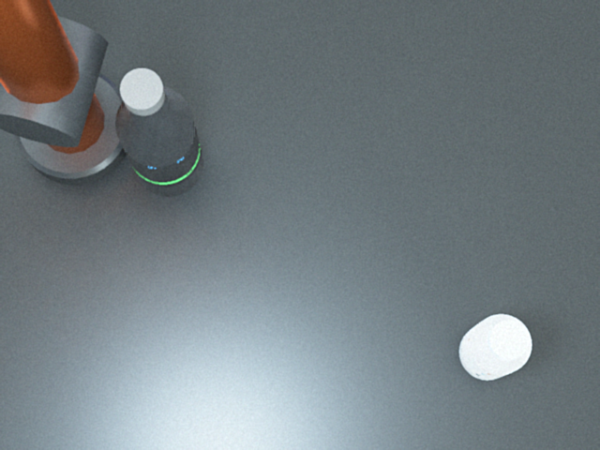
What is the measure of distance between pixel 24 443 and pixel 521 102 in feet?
1.714

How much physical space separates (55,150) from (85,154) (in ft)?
0.083

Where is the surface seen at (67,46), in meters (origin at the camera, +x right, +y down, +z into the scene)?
(-0.164, -0.126, 0.931)

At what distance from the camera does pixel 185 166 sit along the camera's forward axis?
1.068 m

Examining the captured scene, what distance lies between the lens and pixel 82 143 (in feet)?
3.608

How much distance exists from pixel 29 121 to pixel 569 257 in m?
0.479

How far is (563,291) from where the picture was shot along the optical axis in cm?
113.8

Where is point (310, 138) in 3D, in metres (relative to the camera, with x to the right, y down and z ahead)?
(0.009, -0.076, 1.160)

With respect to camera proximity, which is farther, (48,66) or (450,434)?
(450,434)

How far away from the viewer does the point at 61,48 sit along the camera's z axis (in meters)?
0.906

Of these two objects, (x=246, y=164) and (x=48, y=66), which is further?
(x=246, y=164)

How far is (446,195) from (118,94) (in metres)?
0.298

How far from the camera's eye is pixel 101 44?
1002mm

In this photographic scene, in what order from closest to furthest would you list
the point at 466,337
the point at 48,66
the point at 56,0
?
1. the point at 48,66
2. the point at 466,337
3. the point at 56,0

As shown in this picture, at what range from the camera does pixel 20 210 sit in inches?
45.08

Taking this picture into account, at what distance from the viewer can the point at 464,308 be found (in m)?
1.134

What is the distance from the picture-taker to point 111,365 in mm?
1122
